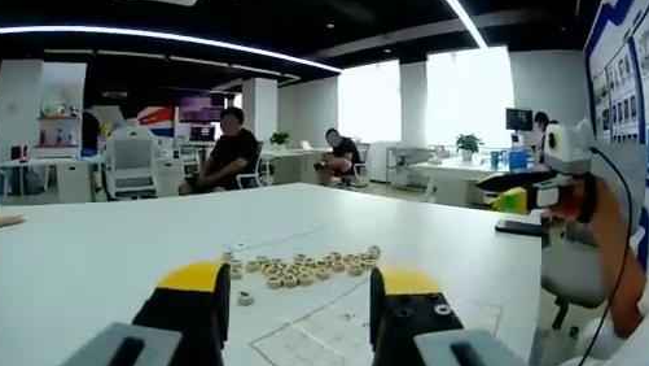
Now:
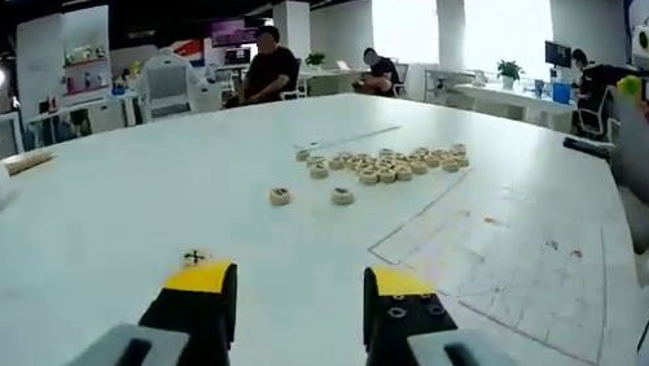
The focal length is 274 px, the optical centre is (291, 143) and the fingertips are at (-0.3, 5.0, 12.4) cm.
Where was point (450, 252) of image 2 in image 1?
[316, 350]
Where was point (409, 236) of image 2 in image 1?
[287, 336]
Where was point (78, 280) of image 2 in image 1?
[47, 329]
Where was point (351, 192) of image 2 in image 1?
[252, 296]
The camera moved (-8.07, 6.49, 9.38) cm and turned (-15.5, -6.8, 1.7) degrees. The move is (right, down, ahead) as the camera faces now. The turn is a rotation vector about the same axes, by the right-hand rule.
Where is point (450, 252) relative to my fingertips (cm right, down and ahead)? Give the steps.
In image 1: (316, 350)
Lens distortion: too large to triangulate
Depth by eye ≈ 21.1 cm
Right of the camera ≈ 14.8 cm
Down from the camera ≈ 10.2 cm
Offset = (right, down, depth) − fingertips = (14.8, 10.2, 21.1) − (-0.3, 5.0, 12.4) = (15.1, 5.2, 8.7) cm
Between the fingers? no
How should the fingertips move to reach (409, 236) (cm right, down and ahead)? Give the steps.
In image 1: (287, 336)
Lens distortion: too large to triangulate
Depth by eye ≈ 24.5 cm
Right of the camera ≈ 11.8 cm
Down from the camera ≈ 9.3 cm
Offset = (right, down, depth) − fingertips = (11.8, 9.3, 24.5) − (-0.3, 5.0, 12.4) = (12.1, 4.3, 12.1) cm
Between the fingers? no
